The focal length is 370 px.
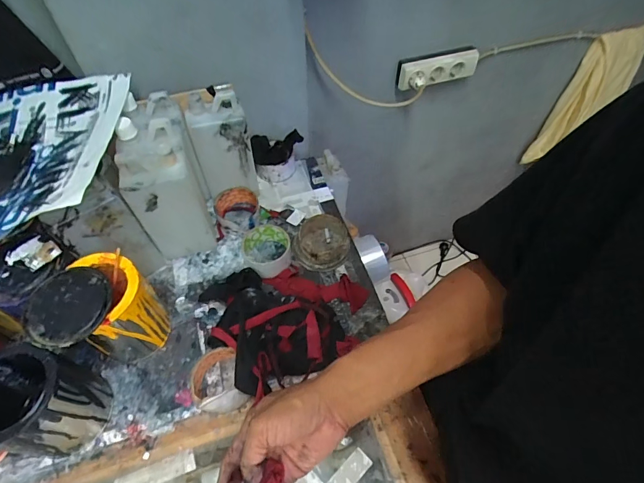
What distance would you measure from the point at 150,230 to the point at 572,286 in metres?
0.559

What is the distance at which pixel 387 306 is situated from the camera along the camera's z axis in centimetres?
123.3

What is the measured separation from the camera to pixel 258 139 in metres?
0.738

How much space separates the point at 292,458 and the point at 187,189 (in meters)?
0.379

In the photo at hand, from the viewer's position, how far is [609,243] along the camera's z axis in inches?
12.25

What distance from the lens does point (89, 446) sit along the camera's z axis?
500 millimetres

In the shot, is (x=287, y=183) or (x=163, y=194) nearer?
(x=163, y=194)

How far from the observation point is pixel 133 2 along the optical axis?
0.543 meters

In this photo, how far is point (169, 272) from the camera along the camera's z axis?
0.647 metres

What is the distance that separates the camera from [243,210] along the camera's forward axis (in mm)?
719

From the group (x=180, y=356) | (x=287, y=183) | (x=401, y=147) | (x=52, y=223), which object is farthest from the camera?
(x=401, y=147)

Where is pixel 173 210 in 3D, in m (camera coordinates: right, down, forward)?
(-0.227, -0.048, 0.573)

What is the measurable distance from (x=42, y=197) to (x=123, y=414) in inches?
12.25

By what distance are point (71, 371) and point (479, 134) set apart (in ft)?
3.814

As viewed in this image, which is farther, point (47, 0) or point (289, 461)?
point (47, 0)

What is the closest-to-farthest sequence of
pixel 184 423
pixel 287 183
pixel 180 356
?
pixel 184 423 < pixel 180 356 < pixel 287 183

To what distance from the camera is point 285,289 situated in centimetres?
62.9

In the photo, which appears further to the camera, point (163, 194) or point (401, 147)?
point (401, 147)

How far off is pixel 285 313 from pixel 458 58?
70.9 cm

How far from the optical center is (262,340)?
0.584 metres

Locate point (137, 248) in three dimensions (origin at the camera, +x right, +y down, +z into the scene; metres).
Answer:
(-0.287, 0.011, 0.580)

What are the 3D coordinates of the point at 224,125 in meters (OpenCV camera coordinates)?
(-0.155, -0.184, 0.591)

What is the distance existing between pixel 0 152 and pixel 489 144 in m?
1.218
